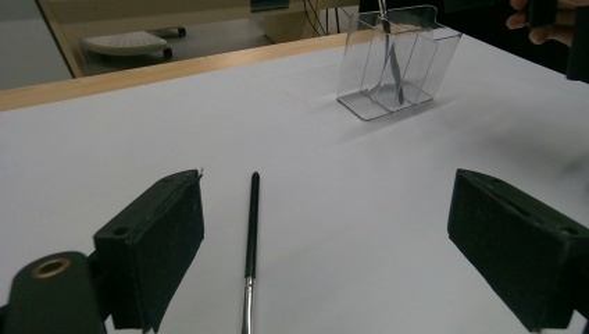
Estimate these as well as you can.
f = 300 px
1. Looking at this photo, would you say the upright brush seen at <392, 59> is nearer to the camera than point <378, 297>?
no
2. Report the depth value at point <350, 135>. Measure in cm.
about 32.8 cm
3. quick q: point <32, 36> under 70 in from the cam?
yes
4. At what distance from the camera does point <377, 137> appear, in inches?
about 13.0 in
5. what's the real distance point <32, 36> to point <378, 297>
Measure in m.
about 1.413 m
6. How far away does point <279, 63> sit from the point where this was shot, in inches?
about 17.7 in
